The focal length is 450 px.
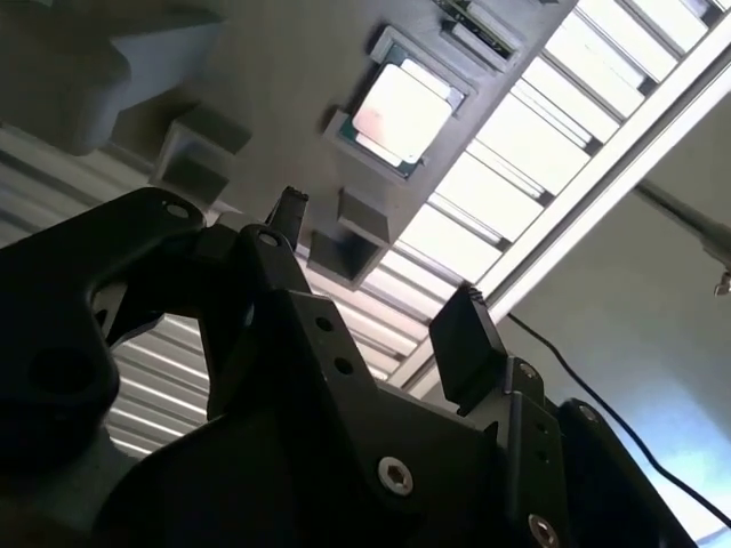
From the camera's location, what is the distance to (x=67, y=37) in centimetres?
10.9

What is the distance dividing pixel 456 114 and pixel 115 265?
0.681ft

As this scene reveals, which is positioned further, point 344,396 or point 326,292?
point 326,292

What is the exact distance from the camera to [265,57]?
23.4cm

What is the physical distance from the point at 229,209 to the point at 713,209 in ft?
1.942

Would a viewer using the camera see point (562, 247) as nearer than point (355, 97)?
No

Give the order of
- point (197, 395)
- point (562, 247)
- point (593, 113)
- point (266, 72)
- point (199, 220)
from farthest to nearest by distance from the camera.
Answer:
1. point (197, 395)
2. point (562, 247)
3. point (593, 113)
4. point (266, 72)
5. point (199, 220)

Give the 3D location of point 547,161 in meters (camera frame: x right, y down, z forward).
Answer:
(0.111, -0.068, 0.273)

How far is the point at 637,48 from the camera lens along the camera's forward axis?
0.791 feet

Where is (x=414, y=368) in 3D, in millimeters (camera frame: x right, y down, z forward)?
(39, 75, 357)

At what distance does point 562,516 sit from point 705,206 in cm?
63.9

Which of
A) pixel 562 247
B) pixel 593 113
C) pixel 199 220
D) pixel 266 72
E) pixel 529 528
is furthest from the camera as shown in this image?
pixel 562 247

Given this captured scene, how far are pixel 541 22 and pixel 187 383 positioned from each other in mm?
347

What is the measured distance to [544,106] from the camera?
0.256 meters

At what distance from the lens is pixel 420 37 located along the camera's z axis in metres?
0.230

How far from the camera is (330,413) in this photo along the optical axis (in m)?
0.067

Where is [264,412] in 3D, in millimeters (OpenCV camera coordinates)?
(-17, 23, 75)

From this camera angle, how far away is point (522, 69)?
9.34 inches

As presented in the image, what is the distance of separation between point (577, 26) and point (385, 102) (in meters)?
0.109

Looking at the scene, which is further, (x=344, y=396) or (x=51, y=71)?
(x=51, y=71)

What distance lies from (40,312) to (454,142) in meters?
0.232

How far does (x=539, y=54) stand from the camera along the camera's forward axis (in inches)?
9.49

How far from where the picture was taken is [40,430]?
5.4cm
